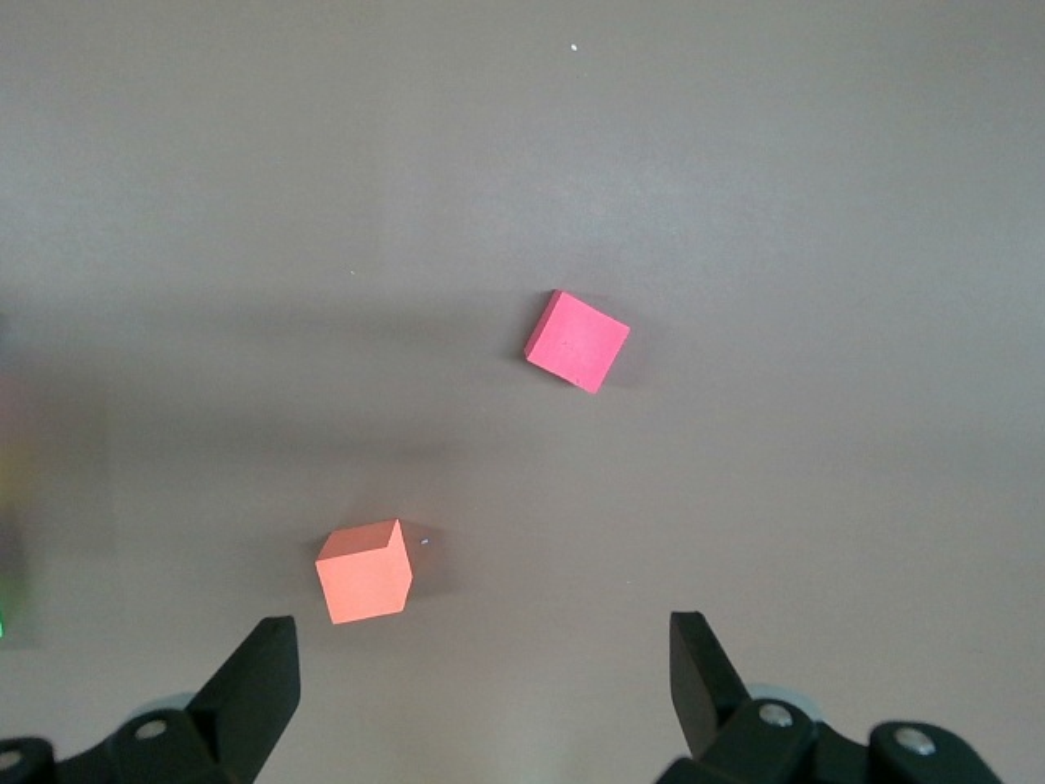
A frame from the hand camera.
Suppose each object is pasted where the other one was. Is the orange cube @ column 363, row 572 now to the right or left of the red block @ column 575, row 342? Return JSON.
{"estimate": "right"}

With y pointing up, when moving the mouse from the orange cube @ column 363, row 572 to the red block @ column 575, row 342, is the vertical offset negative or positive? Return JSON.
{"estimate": "positive"}

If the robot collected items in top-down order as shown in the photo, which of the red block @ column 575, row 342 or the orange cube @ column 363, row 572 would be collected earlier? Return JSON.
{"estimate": "the red block"}

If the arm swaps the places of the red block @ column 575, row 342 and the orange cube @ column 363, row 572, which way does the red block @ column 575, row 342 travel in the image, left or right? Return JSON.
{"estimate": "left"}

